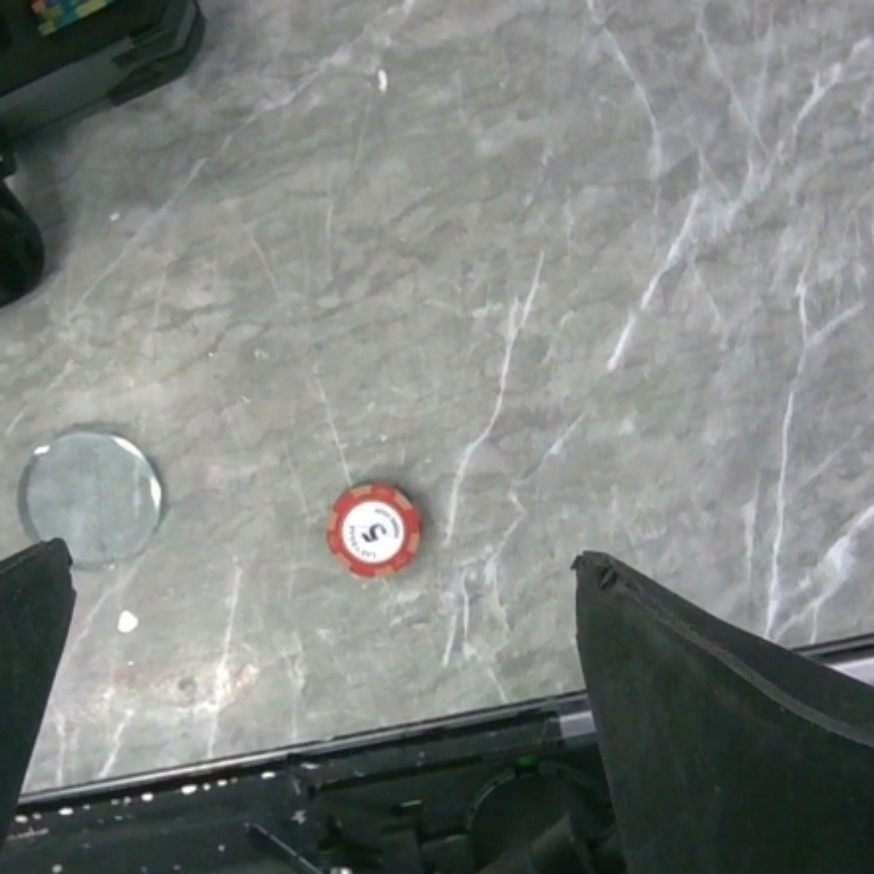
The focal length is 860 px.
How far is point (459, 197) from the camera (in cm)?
36.7
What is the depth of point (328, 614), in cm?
39.1
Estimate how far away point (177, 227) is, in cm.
37.6
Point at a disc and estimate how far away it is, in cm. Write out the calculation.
Location: (376, 533)
Endpoints: (328, 531), (422, 531)
Size in pixels = 422 - 328 = 94 px
Real size ≈ 4.0 cm
Depth = focal length · real size / size in pixels = 860 · 4.0 / 94 = 36.6 cm
